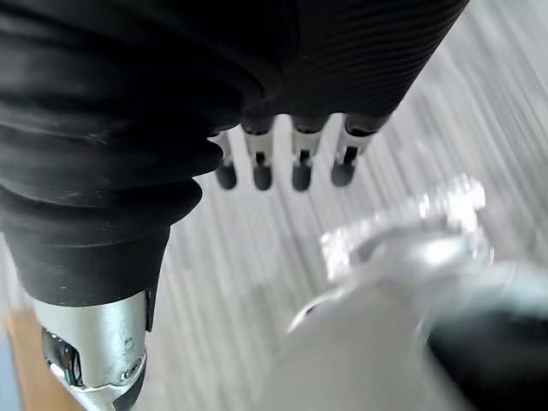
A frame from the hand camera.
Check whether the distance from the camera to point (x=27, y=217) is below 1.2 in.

No

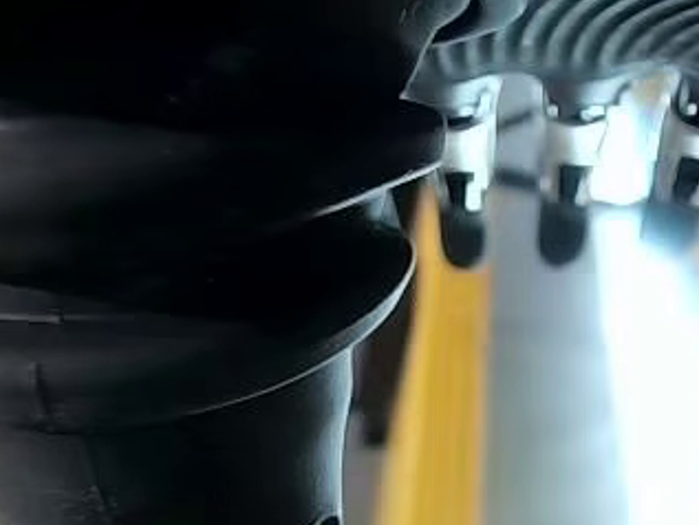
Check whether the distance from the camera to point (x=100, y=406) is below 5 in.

Yes

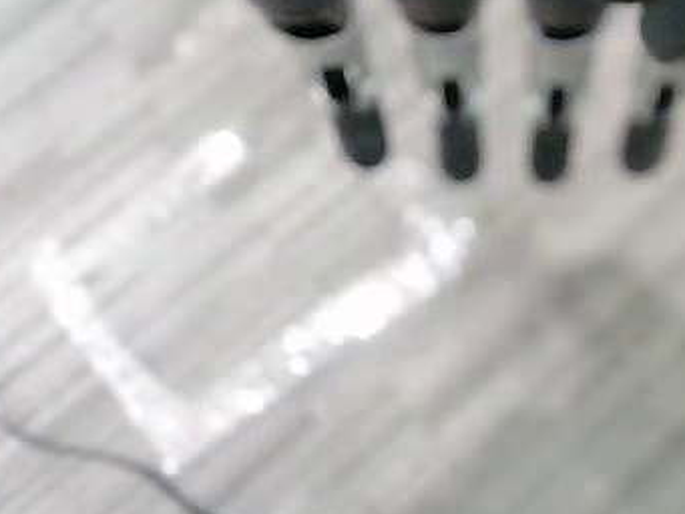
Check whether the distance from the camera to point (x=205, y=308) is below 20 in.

No

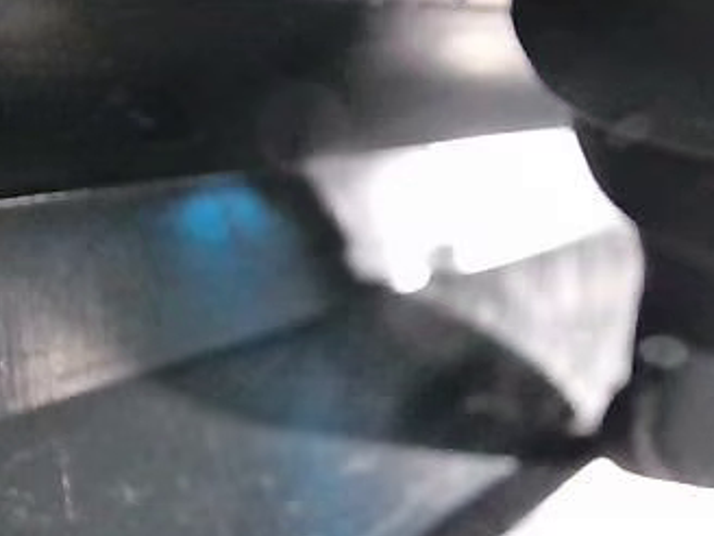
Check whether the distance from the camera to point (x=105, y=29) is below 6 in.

Yes

